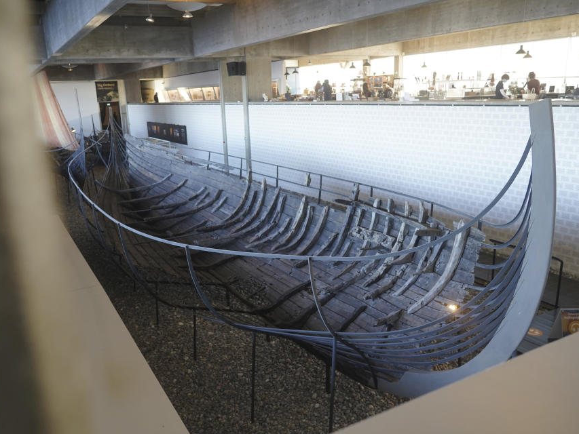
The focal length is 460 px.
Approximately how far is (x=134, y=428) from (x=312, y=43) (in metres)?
13.7

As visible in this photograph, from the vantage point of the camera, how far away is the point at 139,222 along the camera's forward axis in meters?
7.68

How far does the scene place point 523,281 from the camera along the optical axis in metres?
2.53

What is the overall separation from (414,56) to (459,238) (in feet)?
45.0

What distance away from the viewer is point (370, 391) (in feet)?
13.0

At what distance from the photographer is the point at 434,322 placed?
10.8ft

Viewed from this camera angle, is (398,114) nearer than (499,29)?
Yes

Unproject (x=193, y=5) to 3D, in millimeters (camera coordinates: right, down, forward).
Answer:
(-1706, -3774, 8294)

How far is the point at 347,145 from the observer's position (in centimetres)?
916

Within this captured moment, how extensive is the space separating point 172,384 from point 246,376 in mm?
660

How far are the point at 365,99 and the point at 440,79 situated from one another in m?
4.95

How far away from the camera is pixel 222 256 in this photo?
6.10m

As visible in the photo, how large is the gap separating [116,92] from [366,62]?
1470cm

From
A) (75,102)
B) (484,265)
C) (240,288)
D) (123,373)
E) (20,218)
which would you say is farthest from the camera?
(75,102)

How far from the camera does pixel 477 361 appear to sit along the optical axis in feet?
9.41

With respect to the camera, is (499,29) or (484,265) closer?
(484,265)

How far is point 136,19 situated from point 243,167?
454 centimetres

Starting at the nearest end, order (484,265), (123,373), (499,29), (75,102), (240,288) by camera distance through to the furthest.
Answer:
(123,373) → (484,265) → (240,288) → (499,29) → (75,102)

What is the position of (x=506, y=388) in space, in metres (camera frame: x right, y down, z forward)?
(0.48, 0.38, 1.02)

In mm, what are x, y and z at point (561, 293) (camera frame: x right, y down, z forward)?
(3137, 888, 5253)

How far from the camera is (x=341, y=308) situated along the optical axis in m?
4.42

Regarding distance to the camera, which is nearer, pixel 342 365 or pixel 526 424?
pixel 526 424

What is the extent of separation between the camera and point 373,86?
17.6 meters
